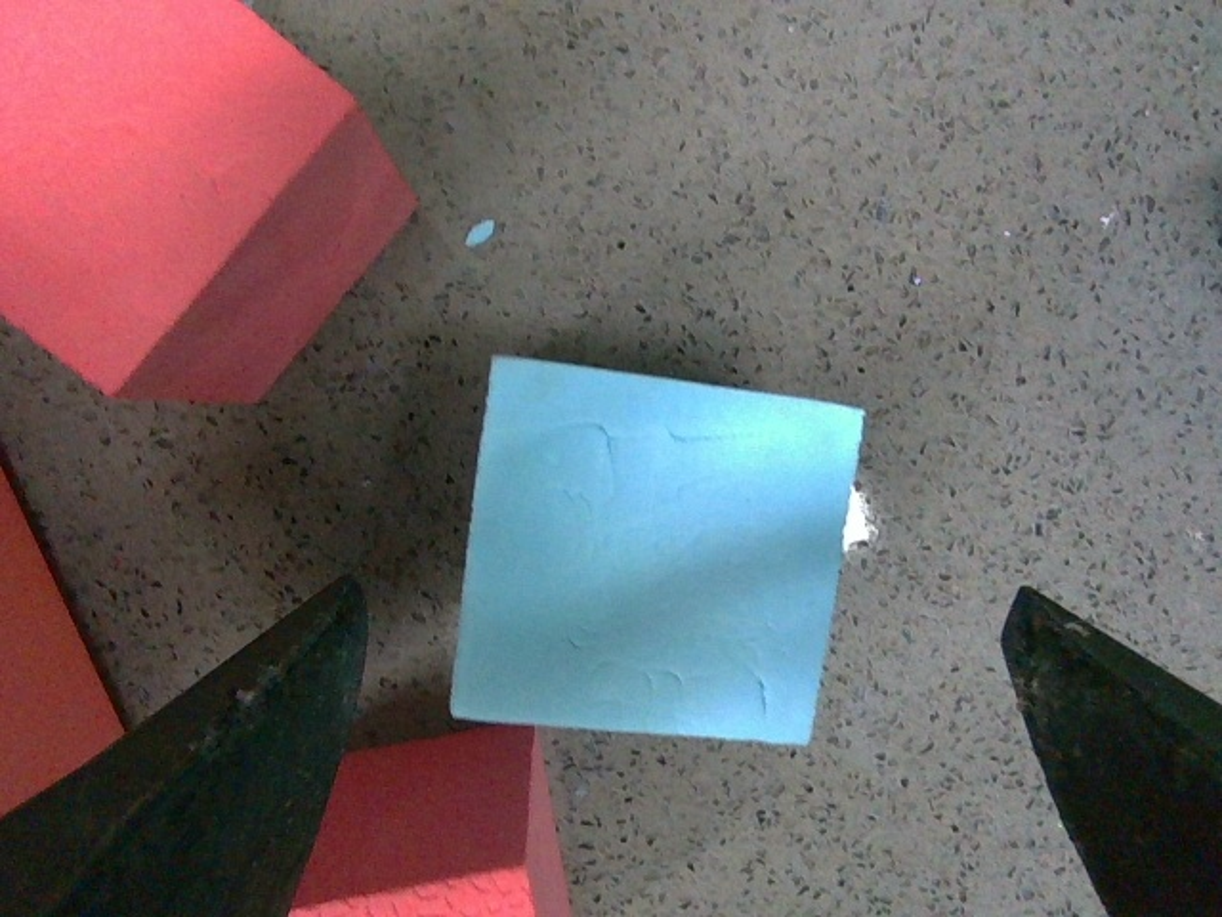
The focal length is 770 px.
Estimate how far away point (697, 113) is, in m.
0.175
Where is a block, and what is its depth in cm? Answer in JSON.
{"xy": [655, 554], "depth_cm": 12.1}
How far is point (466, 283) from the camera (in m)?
0.172
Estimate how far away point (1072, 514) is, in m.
0.188
